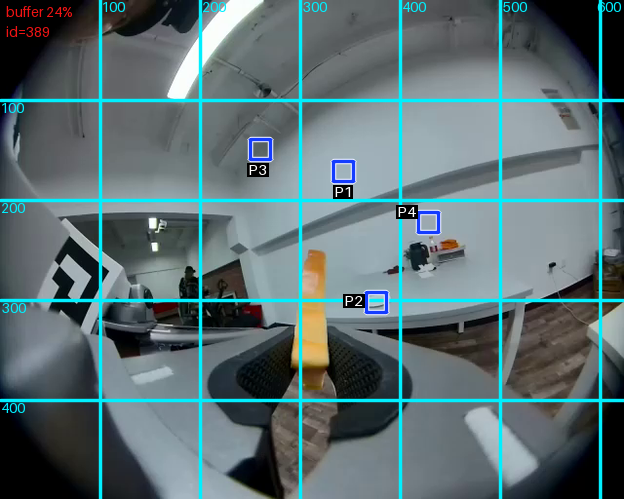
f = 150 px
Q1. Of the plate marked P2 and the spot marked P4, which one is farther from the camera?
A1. The spot marked P4

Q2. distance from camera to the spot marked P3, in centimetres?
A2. 205.4 centimeters

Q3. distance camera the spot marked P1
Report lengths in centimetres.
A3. 137.3 centimeters

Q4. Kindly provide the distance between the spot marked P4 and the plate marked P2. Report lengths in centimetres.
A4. 98.8 centimeters

